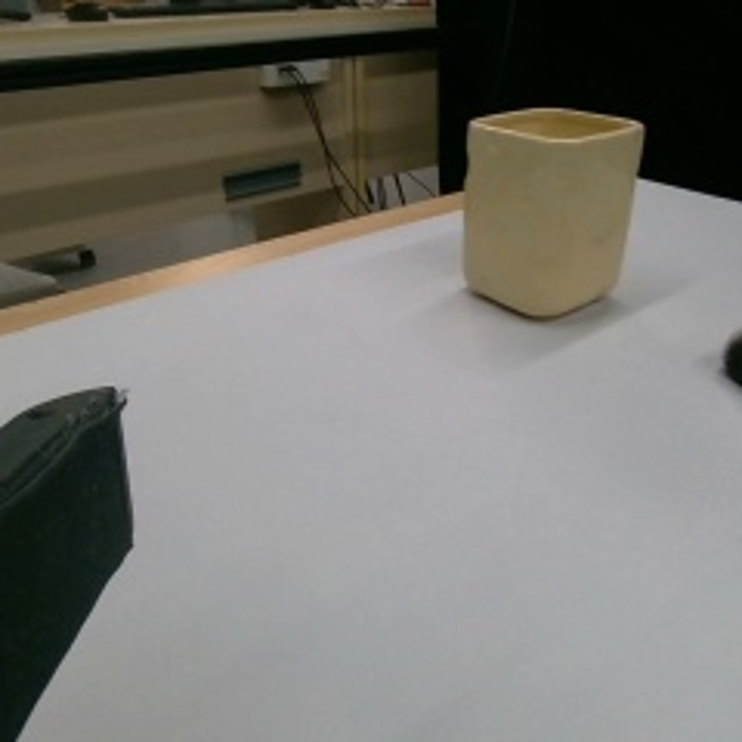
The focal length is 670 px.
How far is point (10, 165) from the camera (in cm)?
131.4
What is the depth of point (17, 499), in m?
0.067
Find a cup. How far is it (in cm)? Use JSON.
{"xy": [551, 208], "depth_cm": 37.4}
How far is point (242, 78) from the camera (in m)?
1.502
